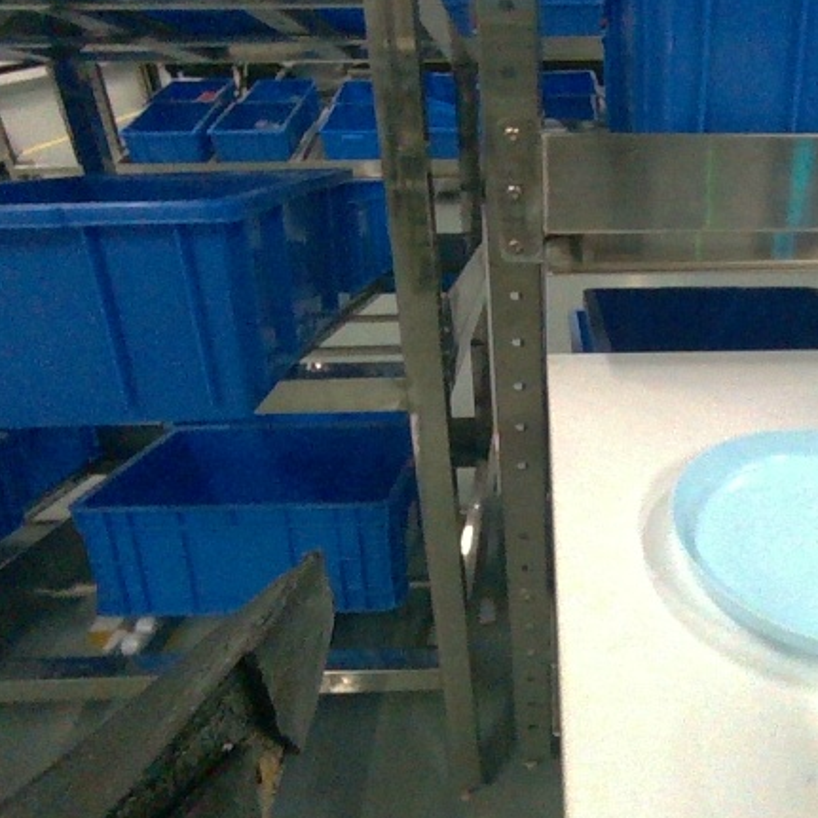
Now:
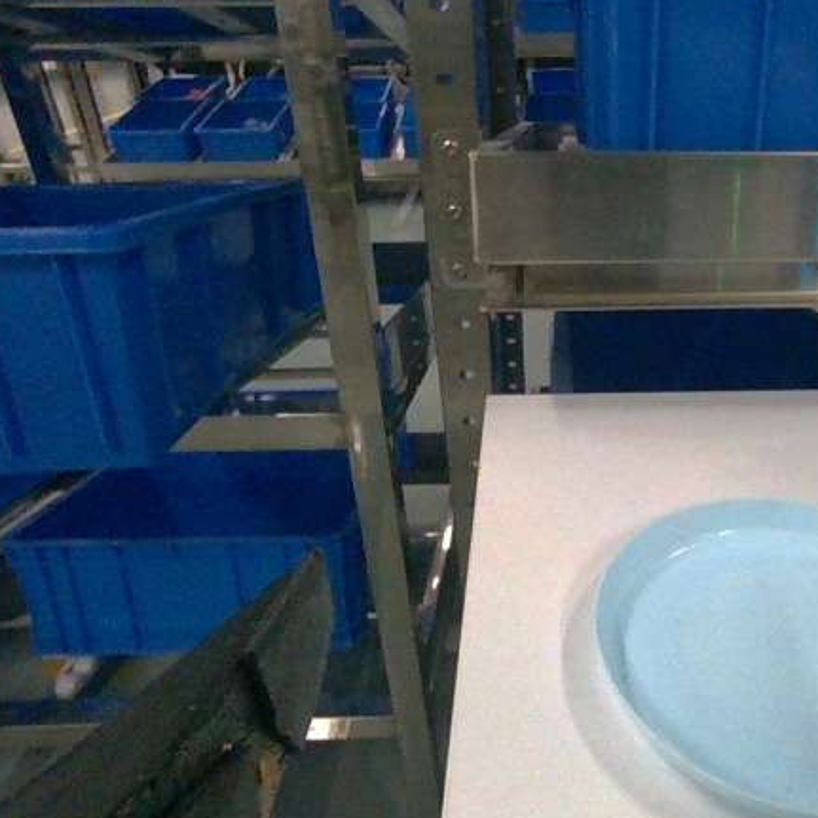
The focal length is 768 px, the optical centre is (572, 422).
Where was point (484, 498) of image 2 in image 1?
[558, 435]
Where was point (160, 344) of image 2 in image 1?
[255, 308]
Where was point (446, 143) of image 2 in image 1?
[509, 130]
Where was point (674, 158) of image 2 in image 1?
[721, 139]
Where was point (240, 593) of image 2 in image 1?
[292, 556]
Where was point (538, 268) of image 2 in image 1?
[598, 238]
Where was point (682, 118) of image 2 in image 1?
[727, 105]
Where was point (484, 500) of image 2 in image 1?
[558, 436]
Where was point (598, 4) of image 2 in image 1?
[657, 5]
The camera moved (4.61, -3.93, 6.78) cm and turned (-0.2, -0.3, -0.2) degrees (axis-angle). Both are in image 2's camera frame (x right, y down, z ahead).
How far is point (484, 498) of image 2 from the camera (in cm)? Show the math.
Match in image 1: (558, 435)
Lens distortion: small
With the camera's turn undone = (558, 435) rotated by (0.2, 0.3, 0.2) degrees = (562, 432)
Shift in x = 562 - 484 = 78 px
Pixels from centre = 562 - 572 = -10 px
Depth = (focal length * move right - pixels from centre * move ahead) / shift = (768 * 4.61 - (-10) * 6.78) / 78 = (3540.48 - (-67.8)) / 78 = 3608.28 / 78 = 46.3 cm
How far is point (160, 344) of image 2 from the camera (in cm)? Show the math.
Match in image 1: (255, 308)
Lens distortion: small
With the camera's turn undone = (255, 308) rotated by (0.2, 0.3, 0.2) degrees = (260, 304)
Shift in x = 260 - 160 = 100 px
Pixels from centre = 260 - 572 = -312 px
Depth = (focal length * move right - pixels from centre * move ahead) / shift = (768 * 4.61 - (-312) * 6.78) / 100 = (3540.48 - (-2115.36)) / 100 = 5655.84 / 100 = 56.6 cm
